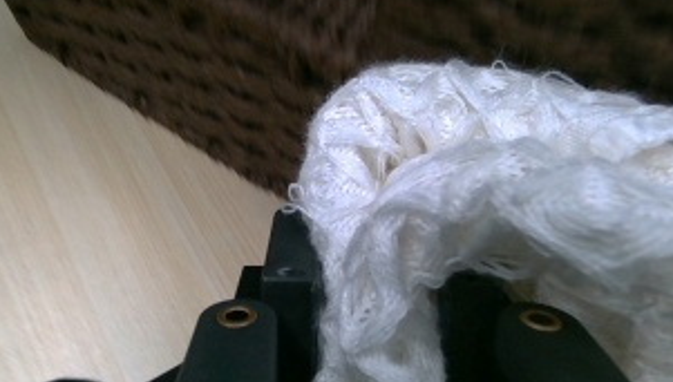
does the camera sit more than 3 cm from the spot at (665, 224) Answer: Yes.
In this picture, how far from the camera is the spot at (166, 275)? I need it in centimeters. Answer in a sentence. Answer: The estimated depth of the spot at (166, 275) from the camera is 15.5 cm.
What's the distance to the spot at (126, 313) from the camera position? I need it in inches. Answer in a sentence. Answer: The distance from the camera to the spot at (126, 313) is 5.8 in.
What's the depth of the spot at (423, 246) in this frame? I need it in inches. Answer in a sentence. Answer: The z-distance from the camera to the spot at (423, 246) is 2.9 in.
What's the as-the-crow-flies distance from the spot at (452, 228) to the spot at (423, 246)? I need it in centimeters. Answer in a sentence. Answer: The distance separating the spot at (452, 228) and the spot at (423, 246) is roughly 0.6 cm.
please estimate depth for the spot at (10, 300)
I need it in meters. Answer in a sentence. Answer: Relative to the camera, the spot at (10, 300) sits at a depth of 0.145 m.
